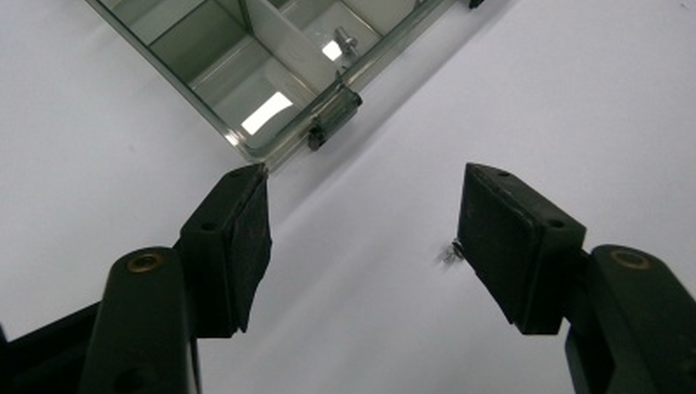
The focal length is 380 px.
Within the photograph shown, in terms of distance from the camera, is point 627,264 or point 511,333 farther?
point 511,333

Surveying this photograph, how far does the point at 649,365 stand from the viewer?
50mm

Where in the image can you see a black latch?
(332, 122)

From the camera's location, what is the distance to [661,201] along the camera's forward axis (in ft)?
0.640

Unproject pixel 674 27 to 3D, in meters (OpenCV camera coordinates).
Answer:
(0.186, -0.097, 0.216)

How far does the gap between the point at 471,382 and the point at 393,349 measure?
38mm

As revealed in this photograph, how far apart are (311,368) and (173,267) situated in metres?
0.118

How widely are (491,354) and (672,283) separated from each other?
0.124 meters

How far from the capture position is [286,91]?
0.628 ft

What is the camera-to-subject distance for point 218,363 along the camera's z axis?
0.165 m

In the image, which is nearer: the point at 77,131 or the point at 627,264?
the point at 627,264

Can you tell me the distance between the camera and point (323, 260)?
0.177m

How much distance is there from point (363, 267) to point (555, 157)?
0.114 m

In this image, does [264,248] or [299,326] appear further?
[299,326]

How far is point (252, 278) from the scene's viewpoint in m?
0.087

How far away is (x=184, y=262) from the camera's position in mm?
73

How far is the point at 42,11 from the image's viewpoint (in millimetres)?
192

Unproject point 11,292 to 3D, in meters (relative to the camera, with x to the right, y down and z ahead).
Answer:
(-0.149, 0.042, 0.165)
